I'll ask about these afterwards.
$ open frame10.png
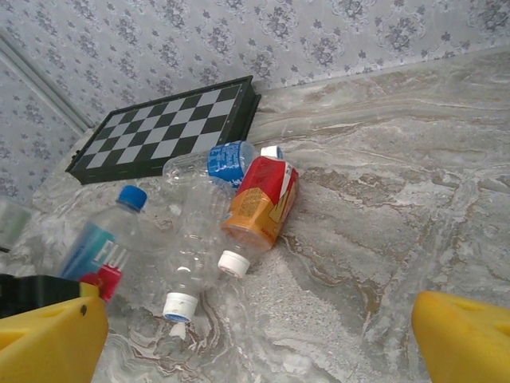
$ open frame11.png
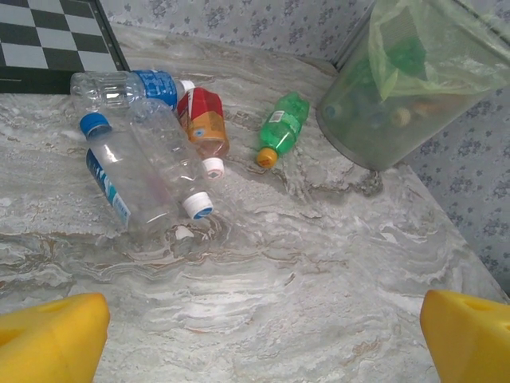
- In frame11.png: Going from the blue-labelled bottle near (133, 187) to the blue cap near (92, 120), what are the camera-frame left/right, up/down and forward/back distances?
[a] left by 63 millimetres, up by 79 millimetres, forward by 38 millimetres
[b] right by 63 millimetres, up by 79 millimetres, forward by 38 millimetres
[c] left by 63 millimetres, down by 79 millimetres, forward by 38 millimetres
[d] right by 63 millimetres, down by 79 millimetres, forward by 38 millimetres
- a
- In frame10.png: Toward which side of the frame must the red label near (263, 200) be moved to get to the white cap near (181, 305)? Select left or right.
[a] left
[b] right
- a
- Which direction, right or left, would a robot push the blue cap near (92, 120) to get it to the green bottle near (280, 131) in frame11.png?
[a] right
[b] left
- a
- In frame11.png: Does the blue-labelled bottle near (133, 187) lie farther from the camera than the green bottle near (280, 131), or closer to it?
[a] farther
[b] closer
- b
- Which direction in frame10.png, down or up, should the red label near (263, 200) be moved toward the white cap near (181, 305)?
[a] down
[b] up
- a
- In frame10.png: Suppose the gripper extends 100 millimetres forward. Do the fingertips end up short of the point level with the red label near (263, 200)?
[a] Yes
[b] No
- a
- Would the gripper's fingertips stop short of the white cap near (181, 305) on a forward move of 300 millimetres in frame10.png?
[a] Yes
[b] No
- b
